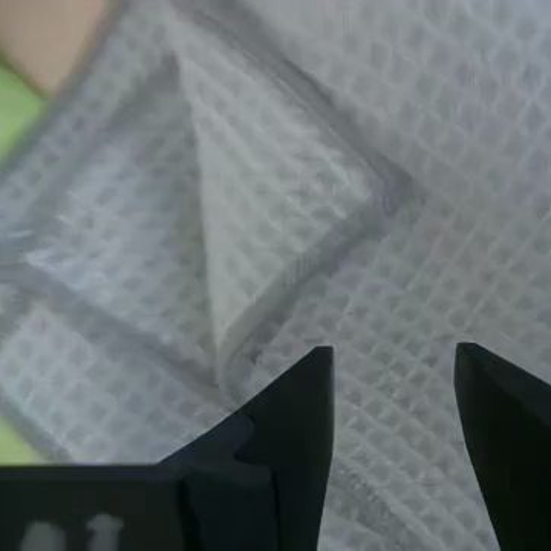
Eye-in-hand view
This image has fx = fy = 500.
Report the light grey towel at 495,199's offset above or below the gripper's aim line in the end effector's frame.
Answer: up 0.030 m
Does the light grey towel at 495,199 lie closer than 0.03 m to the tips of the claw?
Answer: no
